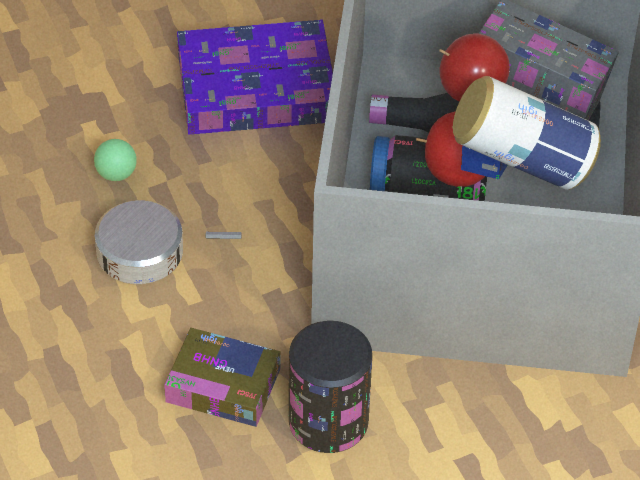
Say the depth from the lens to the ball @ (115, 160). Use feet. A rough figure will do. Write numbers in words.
Seven feet.
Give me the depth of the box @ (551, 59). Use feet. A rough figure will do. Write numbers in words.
Seven feet.
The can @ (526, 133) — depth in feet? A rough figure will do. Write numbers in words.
Six feet.
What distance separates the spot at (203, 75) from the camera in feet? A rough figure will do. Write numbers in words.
Seven feet.
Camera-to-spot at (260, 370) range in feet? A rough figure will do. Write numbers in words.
Seven feet.
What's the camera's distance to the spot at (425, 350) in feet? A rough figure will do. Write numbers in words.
Seven feet.
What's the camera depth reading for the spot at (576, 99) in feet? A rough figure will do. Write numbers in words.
Seven feet.
